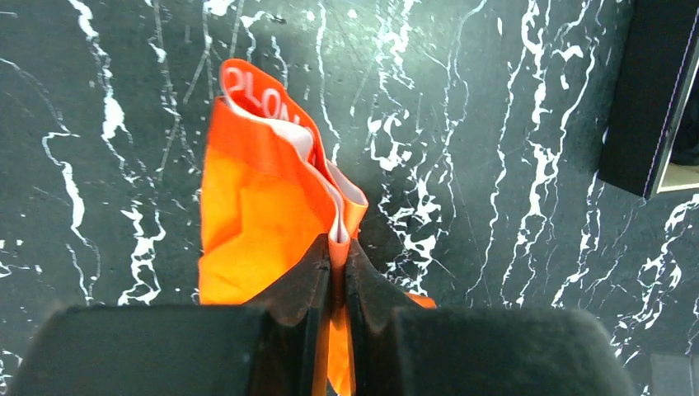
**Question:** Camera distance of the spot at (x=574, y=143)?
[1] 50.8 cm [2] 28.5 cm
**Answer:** [2] 28.5 cm

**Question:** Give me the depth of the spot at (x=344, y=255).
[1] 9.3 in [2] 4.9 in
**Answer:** [2] 4.9 in

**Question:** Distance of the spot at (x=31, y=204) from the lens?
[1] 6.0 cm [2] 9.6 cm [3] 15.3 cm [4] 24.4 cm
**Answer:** [4] 24.4 cm

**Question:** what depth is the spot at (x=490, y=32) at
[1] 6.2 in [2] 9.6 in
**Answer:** [2] 9.6 in

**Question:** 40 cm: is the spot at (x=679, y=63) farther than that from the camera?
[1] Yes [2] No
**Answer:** [2] No

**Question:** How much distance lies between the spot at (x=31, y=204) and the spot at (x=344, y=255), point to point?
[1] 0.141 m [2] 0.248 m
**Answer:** [2] 0.248 m

